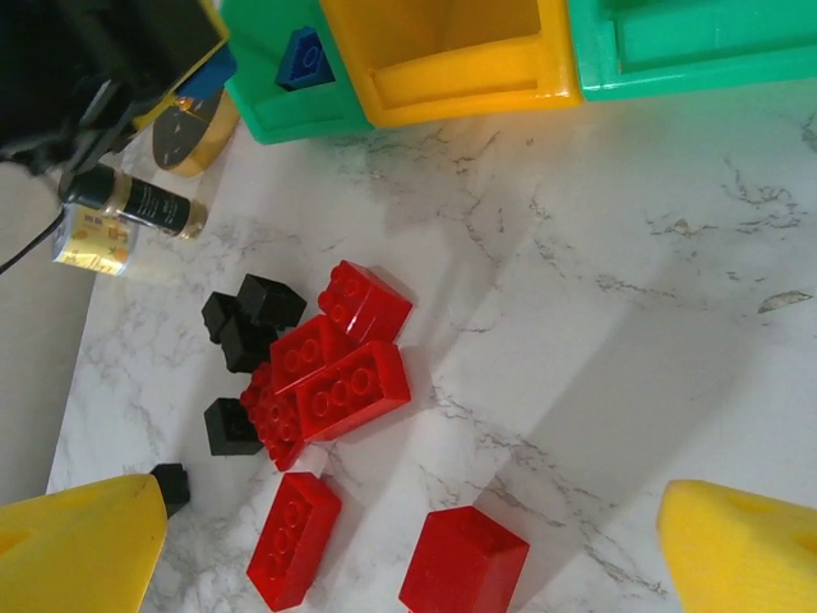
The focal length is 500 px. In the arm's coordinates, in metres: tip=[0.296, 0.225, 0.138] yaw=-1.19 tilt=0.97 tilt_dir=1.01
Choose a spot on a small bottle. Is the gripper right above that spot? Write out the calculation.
Small bottle: at (128, 202)
Spot straight below the gripper: (632, 487)
Error right in the picture ~ -0.342 m
Error up in the picture ~ 0.209 m
Picture right, in the arm's axes = (cos(yaw), sin(yaw)) = (cos(-1.19), sin(-1.19)) = (0.372, -0.928)
Picture up, in the arm's axes = (-sin(yaw), cos(yaw)) = (0.928, 0.372)
Move = error right * picture right + error up * picture up = -0.342 * (0.372, -0.928) + 0.209 * (0.928, 0.372) = (0.067, 0.395) m
Goal = tip + move = (0.296, 0.225) + (0.067, 0.395) = (0.363, 0.620) m
Length of the move = sqrt(0.067**2 + 0.395**2) = 0.401 m
Lined up (within 0.02 m)? 0.401 >= 0.02, so no
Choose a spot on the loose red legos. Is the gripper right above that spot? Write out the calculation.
Loose red legos: at (338, 383)
Spot straight below the gripper: (632, 487)
Error right in the picture ~ -0.136 m
Error up in the picture ~ 0.049 m
Picture right, in the arm's axes = (cos(yaw), sin(yaw)) = (cos(-1.19), sin(-1.19)) = (0.372, -0.928)
Picture up, in the arm's axes = (-sin(yaw), cos(yaw)) = (0.928, 0.372)
Move = error right * picture right + error up * picture up = -0.136 * (0.372, -0.928) + 0.049 * (0.928, 0.372) = (-0.005, 0.144) m
Goal = tip + move = (0.296, 0.225) + (-0.005, 0.144) = (0.291, 0.369) m
Length of the move = sqrt((-0.005)**2 + 0.144**2) = 0.144 m
Lined up (within 0.02 m)? 0.144 >= 0.02, so no
